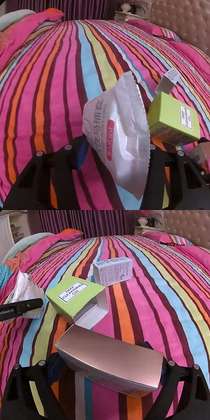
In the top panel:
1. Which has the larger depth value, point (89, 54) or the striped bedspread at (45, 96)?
point (89, 54)
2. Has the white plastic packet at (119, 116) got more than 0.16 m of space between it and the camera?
no
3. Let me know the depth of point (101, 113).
0.081 m
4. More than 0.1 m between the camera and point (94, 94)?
yes
